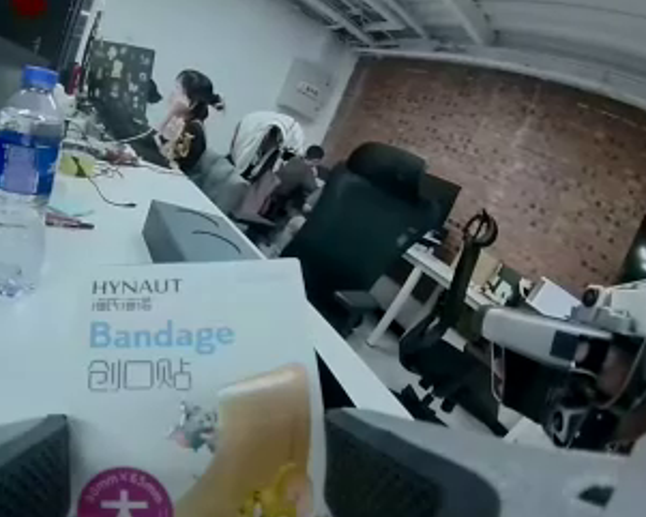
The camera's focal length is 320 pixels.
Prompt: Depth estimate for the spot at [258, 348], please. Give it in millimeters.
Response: roughly 94 mm

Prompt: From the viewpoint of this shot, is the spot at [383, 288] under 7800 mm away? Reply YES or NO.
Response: YES

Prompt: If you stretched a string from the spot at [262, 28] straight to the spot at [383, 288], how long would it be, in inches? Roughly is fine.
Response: roughly 119 in

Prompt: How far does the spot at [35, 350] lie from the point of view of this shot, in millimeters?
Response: roughly 198 mm

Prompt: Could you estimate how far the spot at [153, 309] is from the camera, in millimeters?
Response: roughly 84 mm

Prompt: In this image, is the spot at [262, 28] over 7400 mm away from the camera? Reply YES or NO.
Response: NO

